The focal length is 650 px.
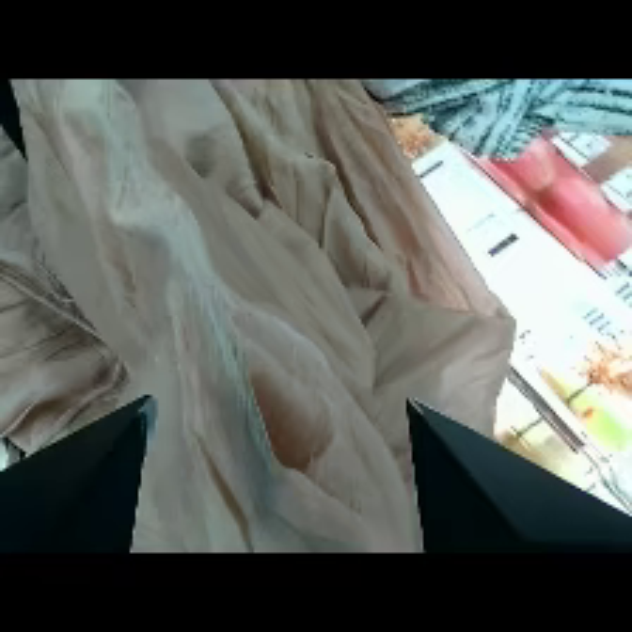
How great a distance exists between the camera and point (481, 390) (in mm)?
423

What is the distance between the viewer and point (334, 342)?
43.4cm

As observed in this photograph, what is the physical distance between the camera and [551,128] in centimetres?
49.9

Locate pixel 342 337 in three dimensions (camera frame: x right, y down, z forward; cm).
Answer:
(4.6, -0.8, 43.5)

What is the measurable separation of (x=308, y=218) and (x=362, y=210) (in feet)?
0.136

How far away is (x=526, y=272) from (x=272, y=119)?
233 millimetres

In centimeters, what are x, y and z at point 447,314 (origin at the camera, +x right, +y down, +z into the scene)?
(11.6, -2.3, 43.4)

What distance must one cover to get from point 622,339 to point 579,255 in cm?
6.8

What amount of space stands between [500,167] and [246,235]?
0.667 ft

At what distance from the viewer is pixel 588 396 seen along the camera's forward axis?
41.7 centimetres

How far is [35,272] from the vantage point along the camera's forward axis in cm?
46.3

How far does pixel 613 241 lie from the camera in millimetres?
456

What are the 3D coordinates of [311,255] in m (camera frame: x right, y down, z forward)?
(0.027, -0.069, 0.472)

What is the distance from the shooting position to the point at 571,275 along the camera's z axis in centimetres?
45.2

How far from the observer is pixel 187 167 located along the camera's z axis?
47.5 cm

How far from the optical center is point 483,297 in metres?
0.455

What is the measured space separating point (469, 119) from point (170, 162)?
23.9 cm

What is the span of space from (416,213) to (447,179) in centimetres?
4.6
